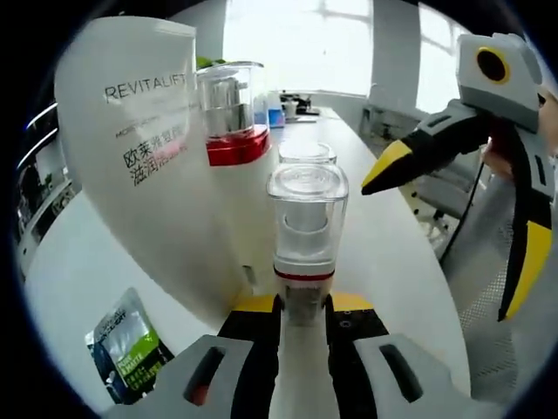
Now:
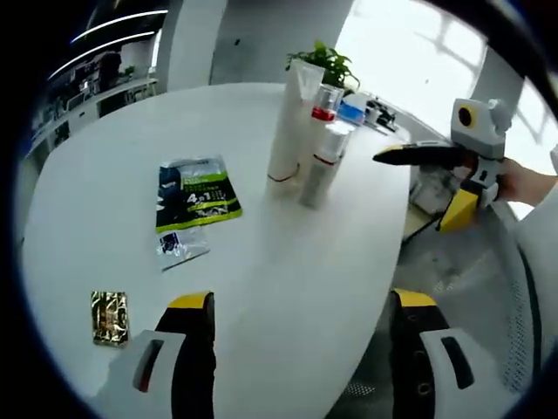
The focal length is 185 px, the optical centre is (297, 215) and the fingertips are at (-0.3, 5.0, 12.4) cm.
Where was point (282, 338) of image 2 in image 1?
out of view
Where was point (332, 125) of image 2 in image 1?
[275, 161]
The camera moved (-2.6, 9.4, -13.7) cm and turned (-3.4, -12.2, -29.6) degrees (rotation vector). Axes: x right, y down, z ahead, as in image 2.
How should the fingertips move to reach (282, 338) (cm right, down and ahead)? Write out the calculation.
Match in image 1: out of view, so can't triangulate
Estimated depth ≈ 14.5 cm
Right of the camera ≈ -1.4 cm
Down from the camera ≈ 11.5 cm
Offset = (right, down, depth) − fingertips = (-1.4, 11.5, 14.5) − (-0.3, 5.0, 12.4) = (-1.1, 6.5, 2.1) cm
Between the fingers? no
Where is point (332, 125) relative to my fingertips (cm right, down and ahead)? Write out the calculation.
Match in image 1: (275, 161)
Lens distortion: too large to triangulate
Estimated depth ≈ 21.2 cm
Right of the camera ≈ 4.5 cm
Down from the camera ≈ -11.4 cm
Offset = (right, down, depth) − fingertips = (4.5, -11.4, 21.2) − (-0.3, 5.0, 12.4) = (4.8, -16.4, 8.8) cm
Between the fingers? no
